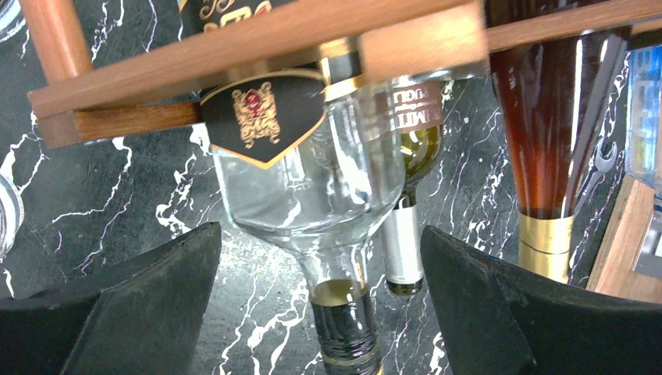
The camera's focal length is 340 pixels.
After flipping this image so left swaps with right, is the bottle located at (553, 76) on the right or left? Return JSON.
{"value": "left"}
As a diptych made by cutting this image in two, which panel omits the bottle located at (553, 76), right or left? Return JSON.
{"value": "left"}
